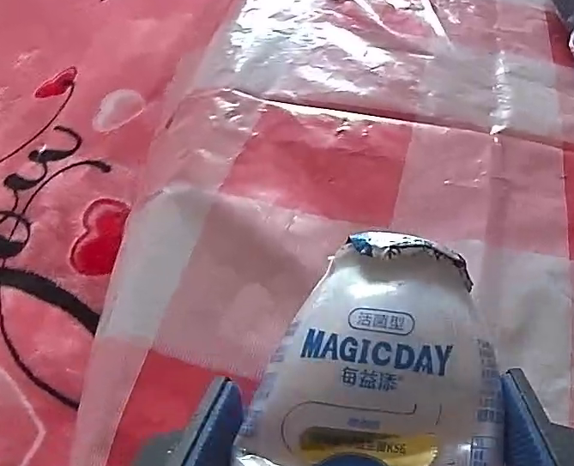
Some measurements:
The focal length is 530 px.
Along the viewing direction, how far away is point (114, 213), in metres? ~0.322m
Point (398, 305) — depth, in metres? ~0.112m
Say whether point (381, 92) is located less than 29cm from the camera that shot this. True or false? true
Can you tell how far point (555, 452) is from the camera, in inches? ~3.1in
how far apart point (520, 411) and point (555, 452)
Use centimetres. ~1.5cm
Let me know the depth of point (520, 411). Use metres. ~0.094m
